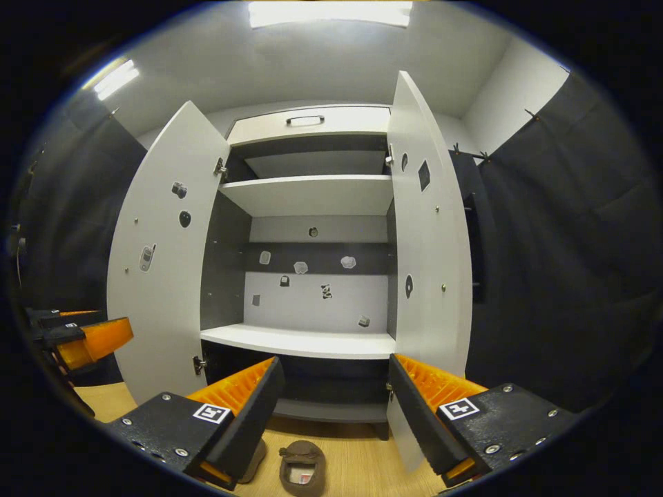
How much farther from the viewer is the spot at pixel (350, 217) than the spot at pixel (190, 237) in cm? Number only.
34.2
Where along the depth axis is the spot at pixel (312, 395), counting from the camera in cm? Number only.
46.8
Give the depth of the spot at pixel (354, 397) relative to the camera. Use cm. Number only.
45.8
